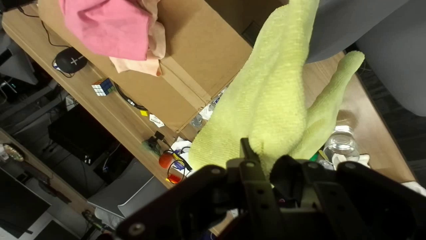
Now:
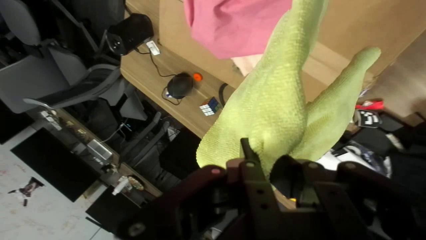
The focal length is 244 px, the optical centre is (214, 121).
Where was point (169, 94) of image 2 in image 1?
[57, 66]
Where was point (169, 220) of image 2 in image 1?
on the gripper
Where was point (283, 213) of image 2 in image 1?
on the gripper
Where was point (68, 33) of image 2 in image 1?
out of view
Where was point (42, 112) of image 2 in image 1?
out of view
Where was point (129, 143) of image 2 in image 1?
[12, 106]
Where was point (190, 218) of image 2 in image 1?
on the gripper
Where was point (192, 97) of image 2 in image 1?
[86, 74]
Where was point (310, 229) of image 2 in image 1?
on the gripper
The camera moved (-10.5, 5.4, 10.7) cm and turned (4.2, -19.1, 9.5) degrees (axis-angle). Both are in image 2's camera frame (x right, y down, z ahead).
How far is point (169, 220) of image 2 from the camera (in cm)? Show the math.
Match in image 1: it moves with the camera, so can't triangulate
Depth: about 8.9 cm
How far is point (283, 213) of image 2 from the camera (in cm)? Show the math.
Match in image 1: it moves with the camera, so can't triangulate
Depth: about 9.3 cm
